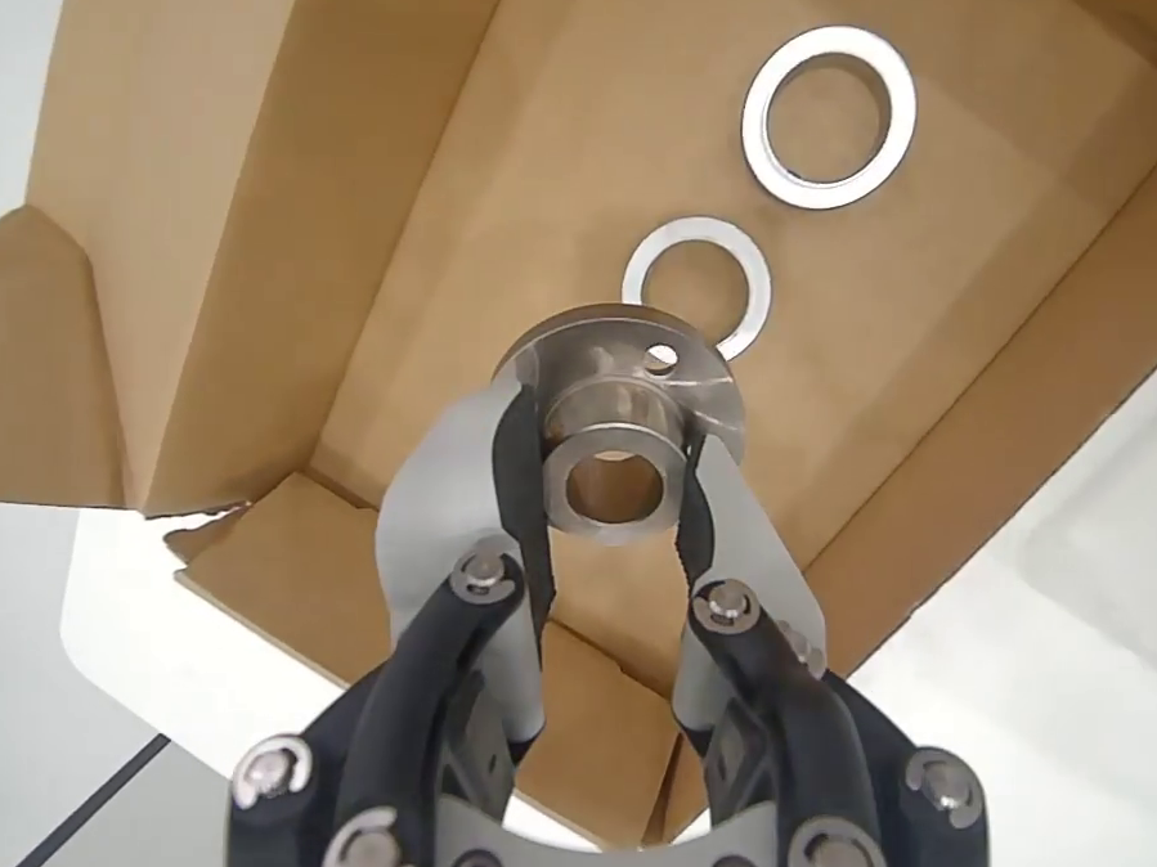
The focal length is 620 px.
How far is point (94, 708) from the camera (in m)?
1.577
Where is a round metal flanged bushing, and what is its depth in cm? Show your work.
Position in the image: (850, 46)
Endpoints: (828, 26), (828, 209)
Size in pixels = 209 − 26 = 183 px
Real size ≈ 5.1 cm
Depth = focal length × real size / size in pixels = 620 × 5.1 / 183 = 17.3 cm
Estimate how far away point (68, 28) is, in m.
0.303
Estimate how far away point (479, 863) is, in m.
0.062
